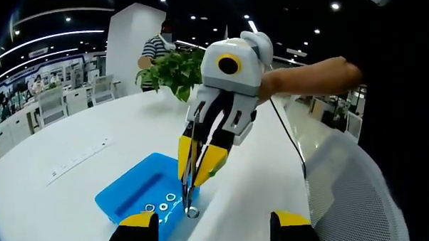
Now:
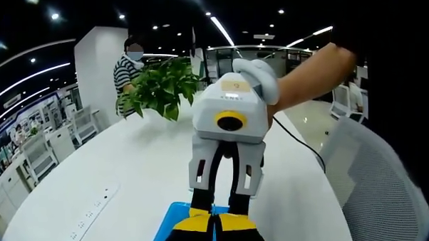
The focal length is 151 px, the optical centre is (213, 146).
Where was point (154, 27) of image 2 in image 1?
[192, 17]
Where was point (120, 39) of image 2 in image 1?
[157, 20]
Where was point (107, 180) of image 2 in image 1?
[110, 134]
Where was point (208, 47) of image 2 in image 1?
hidden
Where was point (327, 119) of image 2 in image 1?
hidden
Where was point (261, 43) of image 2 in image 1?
[292, 58]
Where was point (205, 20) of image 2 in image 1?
[243, 22]
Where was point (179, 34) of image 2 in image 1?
[214, 29]
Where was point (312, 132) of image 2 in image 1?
hidden
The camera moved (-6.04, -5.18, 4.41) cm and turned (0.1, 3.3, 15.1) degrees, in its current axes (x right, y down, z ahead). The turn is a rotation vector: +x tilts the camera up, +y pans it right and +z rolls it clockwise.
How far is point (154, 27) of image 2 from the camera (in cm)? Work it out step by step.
Same point in image 1: (192, 17)
Lens distortion: too large to triangulate
Depth ≈ 292.6 cm
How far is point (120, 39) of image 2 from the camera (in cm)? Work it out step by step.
Same point in image 1: (157, 20)
Lens distortion: too large to triangulate
Depth ≈ 228.0 cm
